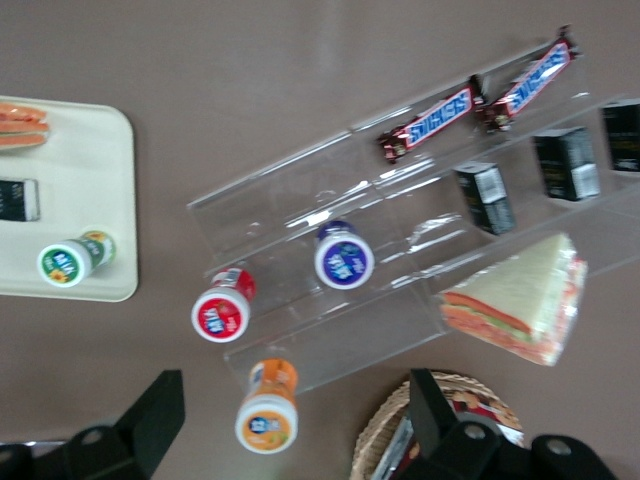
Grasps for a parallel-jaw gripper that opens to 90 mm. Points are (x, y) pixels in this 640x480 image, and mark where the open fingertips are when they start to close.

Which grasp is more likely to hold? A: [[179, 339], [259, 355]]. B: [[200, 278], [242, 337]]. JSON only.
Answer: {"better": "B", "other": "misses"}

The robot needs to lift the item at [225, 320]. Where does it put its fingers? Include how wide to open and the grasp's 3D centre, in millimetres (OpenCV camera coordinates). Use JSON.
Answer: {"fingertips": [[193, 290], [258, 322]], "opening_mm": 77, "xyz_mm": [-105, 70, 412]}

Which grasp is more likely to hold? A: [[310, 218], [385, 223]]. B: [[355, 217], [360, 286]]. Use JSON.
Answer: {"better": "B", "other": "slips"}

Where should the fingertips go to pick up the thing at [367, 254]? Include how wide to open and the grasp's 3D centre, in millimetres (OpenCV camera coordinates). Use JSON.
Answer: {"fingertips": [[307, 264], [377, 245]], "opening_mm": 77, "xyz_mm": [19, 15, 405]}

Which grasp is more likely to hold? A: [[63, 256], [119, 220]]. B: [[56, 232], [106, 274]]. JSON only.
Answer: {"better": "B", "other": "finger_hits_object"}

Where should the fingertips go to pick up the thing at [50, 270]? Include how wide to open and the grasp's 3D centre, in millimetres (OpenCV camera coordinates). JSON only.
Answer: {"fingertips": [[58, 233], [91, 284]], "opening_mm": 74, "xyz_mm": [-314, 24, 483]}

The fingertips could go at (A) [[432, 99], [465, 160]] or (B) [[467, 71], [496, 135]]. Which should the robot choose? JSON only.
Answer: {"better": "B", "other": "off_balance"}

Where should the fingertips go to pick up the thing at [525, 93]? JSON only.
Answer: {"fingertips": [[460, 74], [487, 139]]}

